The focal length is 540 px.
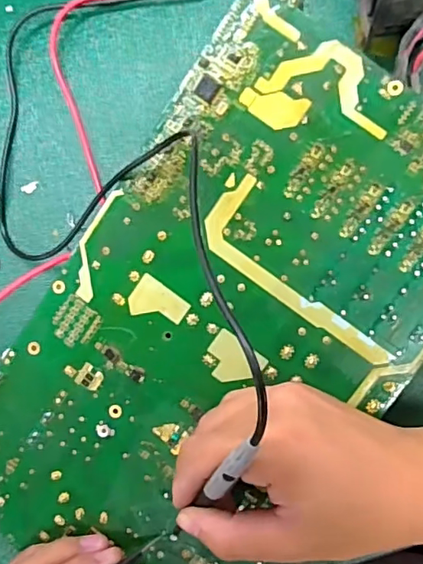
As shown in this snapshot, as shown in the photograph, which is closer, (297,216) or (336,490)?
(336,490)

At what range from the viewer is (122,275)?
0.32m

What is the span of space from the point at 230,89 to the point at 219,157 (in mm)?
36

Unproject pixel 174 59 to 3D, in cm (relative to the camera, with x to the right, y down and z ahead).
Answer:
(-2.4, -14.4, 38.4)

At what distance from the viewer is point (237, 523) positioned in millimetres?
234

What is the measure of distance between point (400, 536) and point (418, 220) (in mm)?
163

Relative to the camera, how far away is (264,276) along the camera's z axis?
0.995 feet

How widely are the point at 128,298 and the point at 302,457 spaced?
147 millimetres

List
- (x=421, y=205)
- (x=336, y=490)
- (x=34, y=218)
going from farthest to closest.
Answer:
(x=34, y=218), (x=421, y=205), (x=336, y=490)

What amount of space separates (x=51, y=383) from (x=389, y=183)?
223 mm

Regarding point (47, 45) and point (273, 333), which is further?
point (47, 45)

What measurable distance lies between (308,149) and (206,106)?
6.2 centimetres

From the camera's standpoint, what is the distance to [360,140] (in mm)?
299

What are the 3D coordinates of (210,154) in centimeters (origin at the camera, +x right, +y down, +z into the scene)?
(0.0, -6.8, 31.3)

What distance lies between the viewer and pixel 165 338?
0.31 m

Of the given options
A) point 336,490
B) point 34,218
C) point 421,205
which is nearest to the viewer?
point 336,490

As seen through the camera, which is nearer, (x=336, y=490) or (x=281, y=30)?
(x=336, y=490)

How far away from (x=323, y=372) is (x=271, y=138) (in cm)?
13.1

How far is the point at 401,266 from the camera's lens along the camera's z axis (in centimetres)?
28.9

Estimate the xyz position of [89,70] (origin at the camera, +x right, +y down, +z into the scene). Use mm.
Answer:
(-79, -136, 386)

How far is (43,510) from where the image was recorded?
312 millimetres

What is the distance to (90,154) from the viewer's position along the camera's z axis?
0.38 meters

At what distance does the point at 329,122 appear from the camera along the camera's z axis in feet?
0.99
